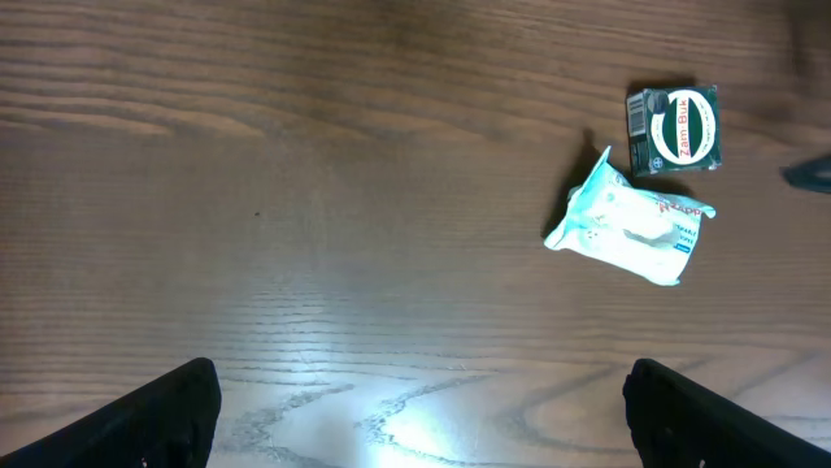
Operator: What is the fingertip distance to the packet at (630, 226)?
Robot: 0.265 m.
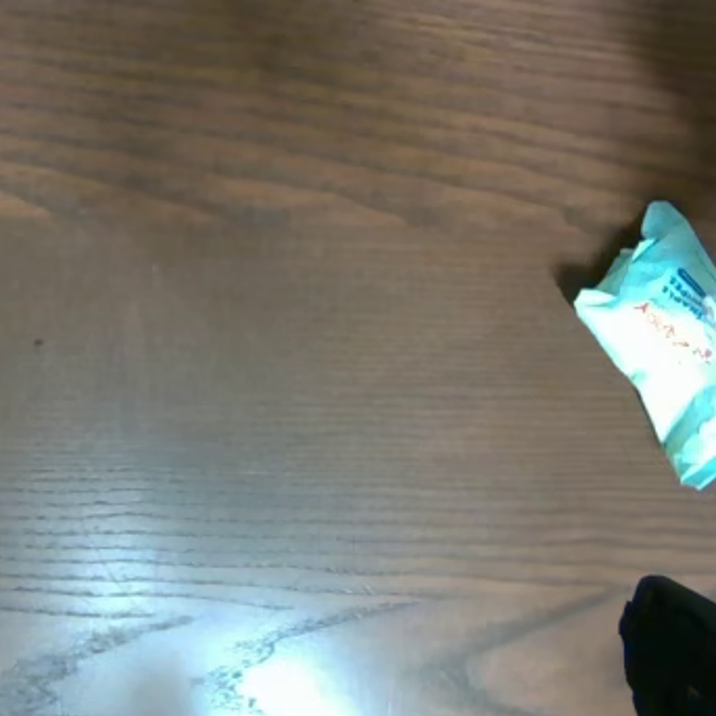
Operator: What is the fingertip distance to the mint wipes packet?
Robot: 0.294 m.
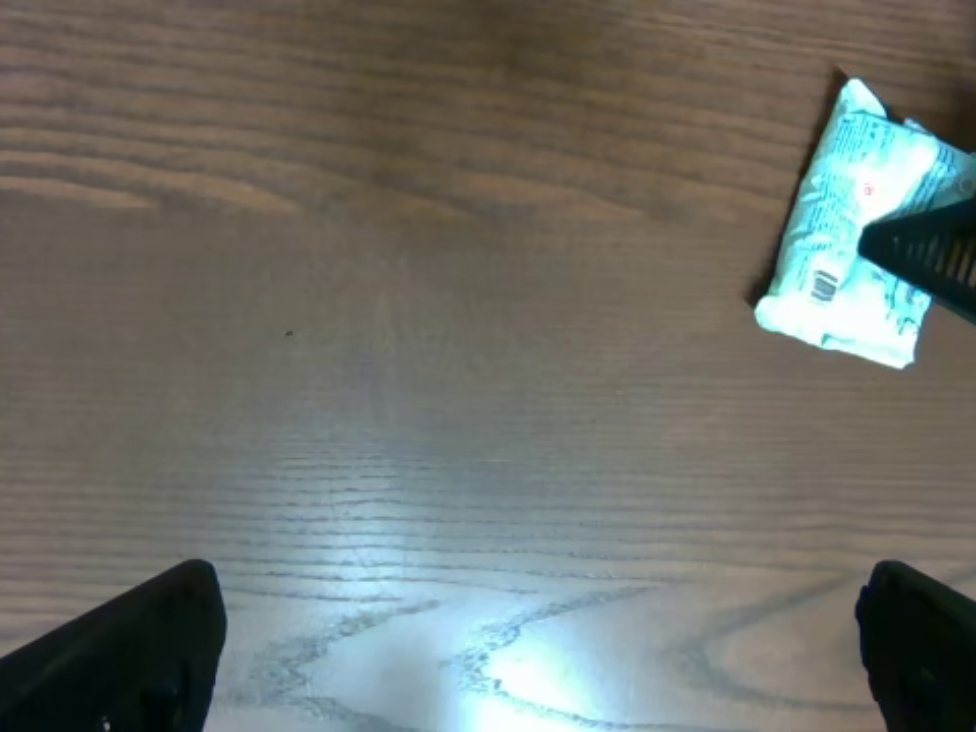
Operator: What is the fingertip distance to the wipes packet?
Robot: 0.303 m.
